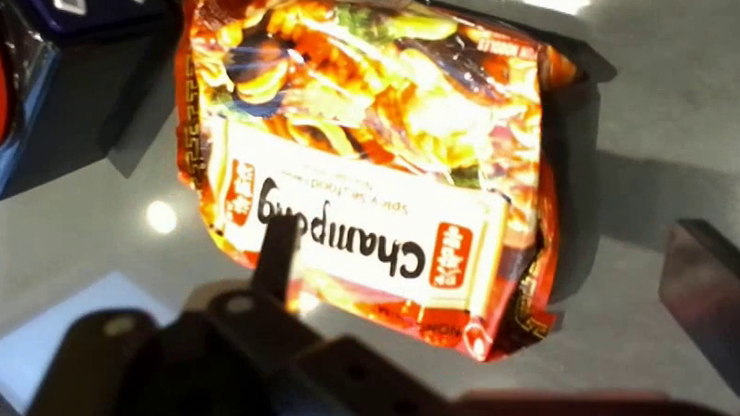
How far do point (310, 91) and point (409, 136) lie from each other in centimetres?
4.2

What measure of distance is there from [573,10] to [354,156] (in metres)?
0.093

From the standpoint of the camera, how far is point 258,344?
10.6 centimetres

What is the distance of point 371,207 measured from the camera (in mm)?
255

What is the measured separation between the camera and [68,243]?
16.89 inches

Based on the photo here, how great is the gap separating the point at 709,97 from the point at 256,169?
0.550ft

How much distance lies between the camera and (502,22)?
252 millimetres

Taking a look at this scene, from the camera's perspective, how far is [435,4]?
0.260 m

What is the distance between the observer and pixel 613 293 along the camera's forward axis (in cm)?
27.4

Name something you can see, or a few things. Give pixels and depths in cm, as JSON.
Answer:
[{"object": "black box", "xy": [81, 107], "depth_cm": 30.0}, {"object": "orange packet", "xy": [379, 87], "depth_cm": 23.7}]

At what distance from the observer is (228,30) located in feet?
0.846

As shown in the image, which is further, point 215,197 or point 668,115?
point 215,197

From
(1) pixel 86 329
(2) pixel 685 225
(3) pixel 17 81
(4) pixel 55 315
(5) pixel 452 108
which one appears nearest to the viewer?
(1) pixel 86 329

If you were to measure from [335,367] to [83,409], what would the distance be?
33 mm

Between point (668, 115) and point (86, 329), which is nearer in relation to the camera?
point (86, 329)

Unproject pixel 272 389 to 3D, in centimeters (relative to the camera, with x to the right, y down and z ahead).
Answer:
(-1.4, 2.5, 9.7)

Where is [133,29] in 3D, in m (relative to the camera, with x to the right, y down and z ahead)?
(-0.100, -0.076, 0.284)

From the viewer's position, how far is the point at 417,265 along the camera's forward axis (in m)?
0.255
